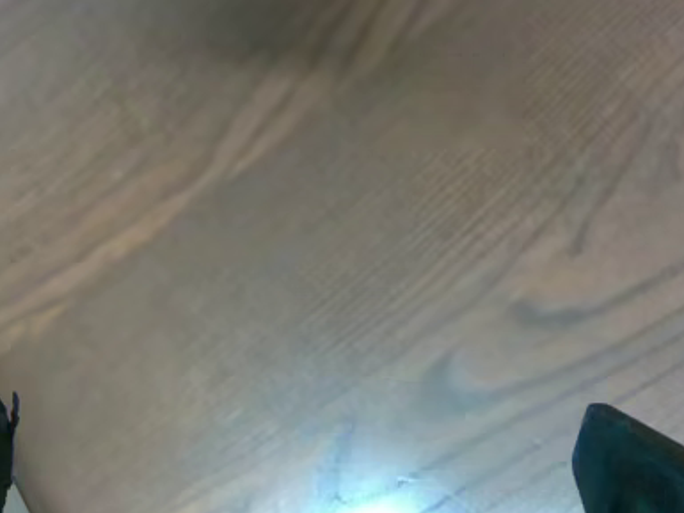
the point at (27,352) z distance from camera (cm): 40
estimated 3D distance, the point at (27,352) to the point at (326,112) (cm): 27
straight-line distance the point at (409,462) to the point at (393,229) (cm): 15
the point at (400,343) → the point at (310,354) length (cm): 6
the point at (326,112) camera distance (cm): 39
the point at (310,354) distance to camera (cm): 38
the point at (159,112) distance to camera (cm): 40
